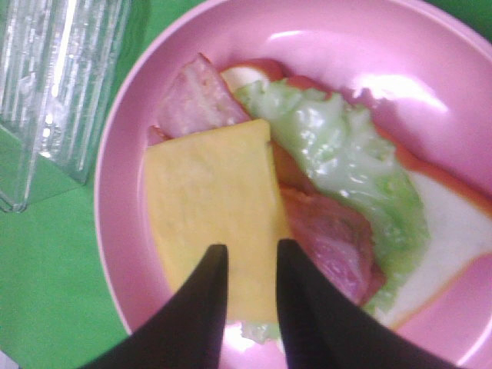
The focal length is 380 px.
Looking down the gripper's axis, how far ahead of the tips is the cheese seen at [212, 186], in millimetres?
Approximately 44 millimetres.

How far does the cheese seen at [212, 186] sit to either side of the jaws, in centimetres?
1.3 centimetres left.

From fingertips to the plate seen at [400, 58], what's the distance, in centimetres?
Approximately 9.6 centimetres.

